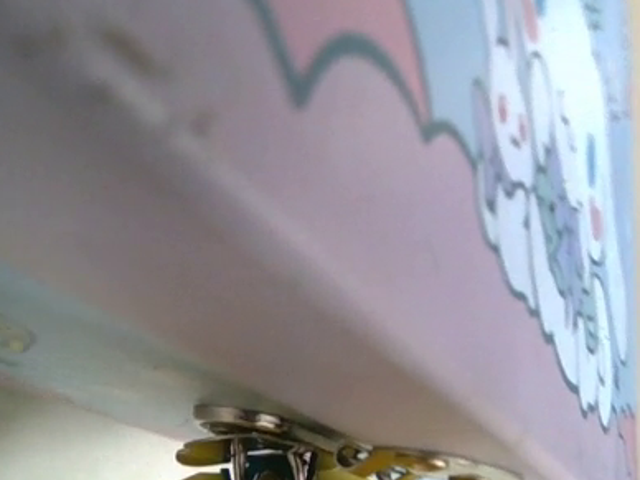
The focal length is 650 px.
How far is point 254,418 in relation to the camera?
7.8 cm

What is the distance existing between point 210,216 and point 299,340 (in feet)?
0.06

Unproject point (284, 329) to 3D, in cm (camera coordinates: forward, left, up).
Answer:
(5.2, 0.3, -0.7)

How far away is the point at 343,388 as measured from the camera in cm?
6.3

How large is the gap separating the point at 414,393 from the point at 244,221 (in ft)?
0.10

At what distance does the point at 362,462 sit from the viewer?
8.4cm

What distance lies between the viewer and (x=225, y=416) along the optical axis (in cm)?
7.9

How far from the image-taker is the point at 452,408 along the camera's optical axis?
6.6 centimetres

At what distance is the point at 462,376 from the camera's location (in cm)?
6.4

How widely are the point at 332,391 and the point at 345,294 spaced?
0.02 metres

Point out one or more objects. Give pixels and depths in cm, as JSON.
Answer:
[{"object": "metal hasp", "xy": [261, 424], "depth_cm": 7.8}]

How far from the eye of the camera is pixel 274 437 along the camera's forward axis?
0.08m

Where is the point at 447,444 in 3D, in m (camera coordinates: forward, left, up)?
(0.077, -0.015, -0.024)

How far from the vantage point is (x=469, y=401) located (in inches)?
2.61
